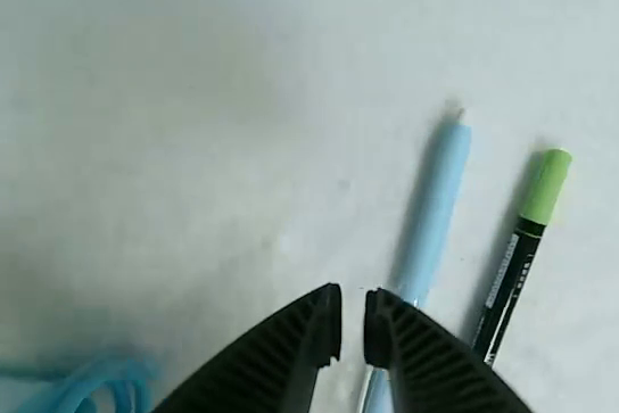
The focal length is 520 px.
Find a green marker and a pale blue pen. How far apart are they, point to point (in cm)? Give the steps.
Green marker: at (535, 216), depth ~ 19.1 cm
Pale blue pen: at (438, 191), depth ~ 19.3 cm
Gap in the image plane ~ 3.7 cm
Depth gap = 19.3 - 19.1 = 0.2 cm
Distance = sqrt(gap in the image plane**2 + depth gap**2) = sqrt(3.7**2 + 0.2**2) = 3.7 cm
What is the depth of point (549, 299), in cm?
20.1
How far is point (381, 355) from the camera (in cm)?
12.0
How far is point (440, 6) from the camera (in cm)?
17.9
